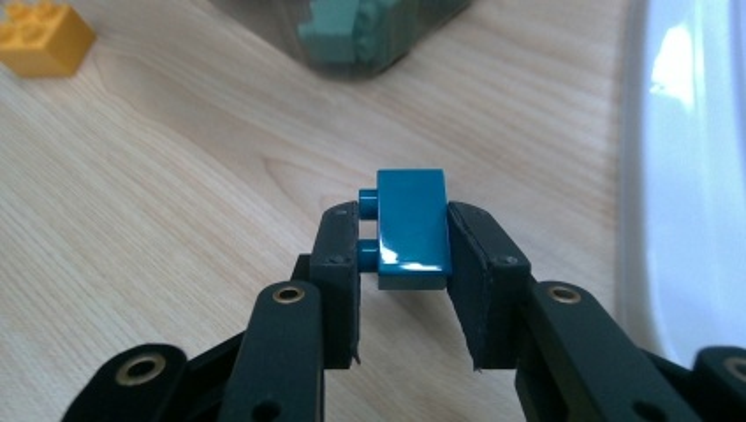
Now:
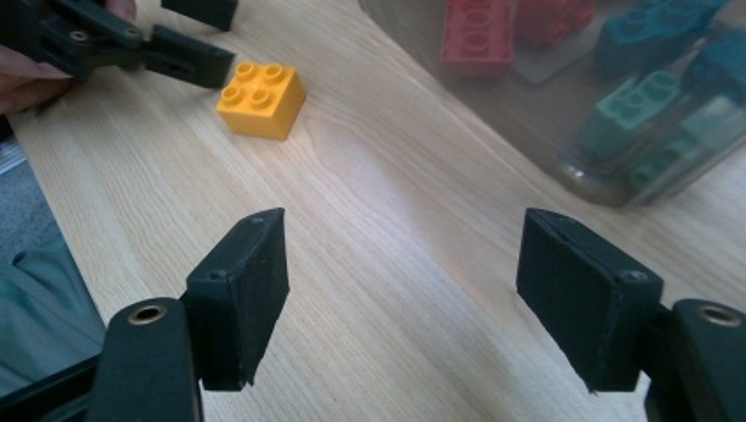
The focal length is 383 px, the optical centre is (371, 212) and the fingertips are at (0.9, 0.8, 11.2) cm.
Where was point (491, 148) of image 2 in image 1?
[259, 53]
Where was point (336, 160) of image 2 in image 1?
[121, 85]
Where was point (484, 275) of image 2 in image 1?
[243, 150]
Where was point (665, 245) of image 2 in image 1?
[393, 102]
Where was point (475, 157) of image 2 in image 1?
[245, 62]
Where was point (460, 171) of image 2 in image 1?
[231, 75]
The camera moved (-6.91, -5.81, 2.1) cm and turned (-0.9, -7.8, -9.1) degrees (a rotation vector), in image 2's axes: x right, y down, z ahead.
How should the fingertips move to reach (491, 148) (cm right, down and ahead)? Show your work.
Match in image 1: (259, 53)
Lens distortion: small
Without the rotation = (259, 53) rotated by (0.9, 7.8, 9.1) degrees = (339, 39)
Parallax in x = 339 - 491 = -152 px
Pixels from centre = 339 - 371 = -32 px
Depth = (focal length × move right - pixels from centre × move ahead) / parallax = (383 × (-6.91) - (-32) × 2.1) / (-152) = (-2646.53 - (-67.2)) / (-152) = -2579.33 / (-152) = 17.0 cm
Right of the camera = (x - centre x) × depth / focal length = (491 - 371) × 17.0 / 383 = 5.3 cm
Down from the camera = (y - centre y) × depth / focal length = (148 - 212) × 17.0 / 383 = -2.8 cm
Offset = (right, down, depth) - fingertips = (5.3, -2.8, 17.0) - (0.9, 0.8, 11.2) = (4.4, -3.6, 5.8) cm
Between the fingers? no
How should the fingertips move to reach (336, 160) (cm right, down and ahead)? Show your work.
Match in image 1: (121, 85)
Lens distortion: small
Without the rotation = (121, 85) rotated by (0.9, 7.8, 9.1) degrees = (210, 56)
Parallax in x = 210 - 336 = -126 px
Pixels from centre = 210 - 371 = -161 px
Depth = (focal length × move right - pixels from centre × move ahead) / parallax = (383 × (-6.91) - (-161) × 2.1) / (-126) = (-2646.53 - (-338.1)) / (-126) = -2308.43 / (-126) = 18.3 cm
Right of the camera = (x - centre x) × depth / focal length = (336 - 371) × 18.3 / 383 = -1.7 cm
Down from the camera = (y - centre y) × depth / focal length = (160 - 212) × 18.3 / 383 = -2.5 cm
Offset = (right, down, depth) - fingertips = (-1.7, -2.5, 18.3) - (0.9, 0.8, 11.2) = (-2.6, -3.3, 7.1) cm
Between the fingers? no
